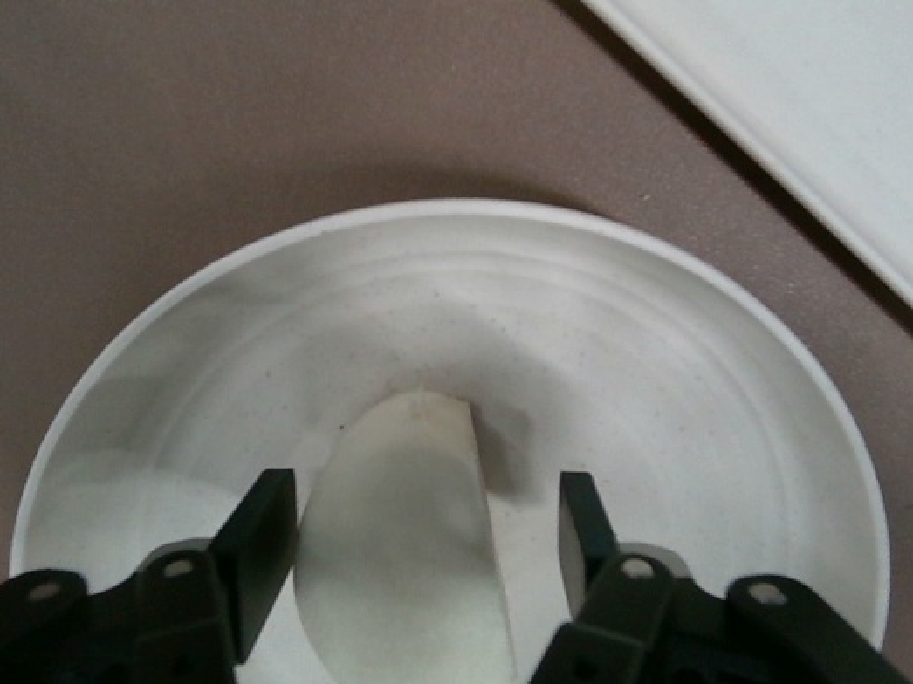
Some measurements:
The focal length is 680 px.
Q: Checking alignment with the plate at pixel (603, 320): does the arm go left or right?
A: Pretty sure it's right.
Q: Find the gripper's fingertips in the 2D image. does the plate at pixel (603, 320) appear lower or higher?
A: In the 2D image, the plate at pixel (603, 320) appears higher than the gripper's fingertips.
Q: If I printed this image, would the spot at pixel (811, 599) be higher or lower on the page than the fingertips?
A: In the image, the spot at pixel (811, 599) appears lower than the fingertips.
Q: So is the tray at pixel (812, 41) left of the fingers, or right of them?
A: Hmm, right.
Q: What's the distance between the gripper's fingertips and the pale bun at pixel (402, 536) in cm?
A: The gap is 3.5 centimeters.
